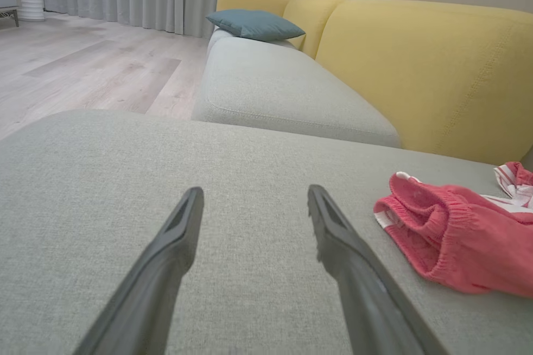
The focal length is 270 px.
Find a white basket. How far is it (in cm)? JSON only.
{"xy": [30, 12], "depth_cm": 240.3}
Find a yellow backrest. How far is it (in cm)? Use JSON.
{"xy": [464, 70], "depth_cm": 59.9}
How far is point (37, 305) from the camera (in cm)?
16.8
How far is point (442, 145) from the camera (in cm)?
66.9
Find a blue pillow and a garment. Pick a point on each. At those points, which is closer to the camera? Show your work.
Blue pillow: at (252, 24), depth ≈ 154.7 cm
Garment: at (513, 245), depth ≈ 21.3 cm
Comparison: 21.3 < 154.7
Answer: garment
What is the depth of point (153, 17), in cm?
321.3
